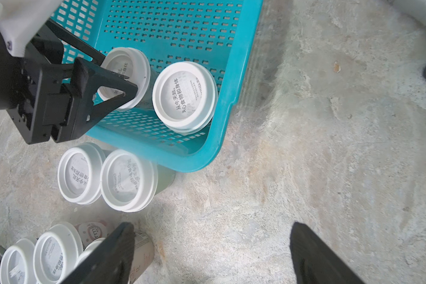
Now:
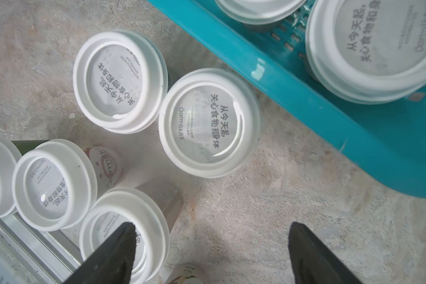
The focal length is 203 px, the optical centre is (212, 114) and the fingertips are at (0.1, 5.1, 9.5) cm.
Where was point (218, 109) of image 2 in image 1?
[131, 166]
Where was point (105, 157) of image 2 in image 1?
[92, 227]
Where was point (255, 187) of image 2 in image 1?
[195, 212]
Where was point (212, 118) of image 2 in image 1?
[129, 173]
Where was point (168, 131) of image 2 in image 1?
[106, 190]
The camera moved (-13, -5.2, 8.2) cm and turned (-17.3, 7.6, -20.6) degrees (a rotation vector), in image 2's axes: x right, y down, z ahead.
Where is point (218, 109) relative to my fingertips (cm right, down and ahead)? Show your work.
In image 1: (131, 166)
Lens distortion: small
Without the rotation = (131, 166) rotated by (17.3, -7.6, 20.6) degrees = (96, 68)
Disparity in x = 96 - 218 = -122 px
Pixels from centre = 96 - 212 = -116 px
Depth = (focal length × move right - pixels from centre × move ahead) / disparity = (203 × (-13) - (-116) × 8.2) / (-122) = (-2639 - (-951.2)) / (-122) = -1687.8 / (-122) = 13.8 cm
Right of the camera = (x - centre x) × depth / focal length = (218 - 212) × 13.8 / 203 = 0.4 cm
Down from the camera = (y - centre y) × depth / focal length = (109 - 114) × 13.8 / 203 = -0.3 cm
Offset = (right, down, depth) - fingertips = (0.4, -0.3, 13.8) - (0.1, 5.1, 9.5) = (0.3, -5.4, 4.3) cm
Between the fingers? no
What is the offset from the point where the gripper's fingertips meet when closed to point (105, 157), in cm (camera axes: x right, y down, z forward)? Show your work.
In image 1: (92, 227)
Lens distortion: small
Without the rotation = (92, 227) rotated by (17.3, -7.6, 20.6) degrees = (42, 112)
Disparity in x = 42 - 105 = -63 px
Pixels from centre = 42 - 212 = -170 px
Depth = (focal length × move right - pixels from centre × move ahead) / disparity = (203 × (-13) - (-170) × 8.2) / (-63) = (-2639 - (-1394)) / (-63) = -1245 / (-63) = 19.8 cm
Right of the camera ≈ -10.4 cm
Down from the camera ≈ 3.8 cm
Offset = (right, down, depth) - fingertips = (-10.4, 3.8, 19.8) - (0.1, 5.1, 9.5) = (-10.5, -1.3, 10.3) cm
Between the fingers? no
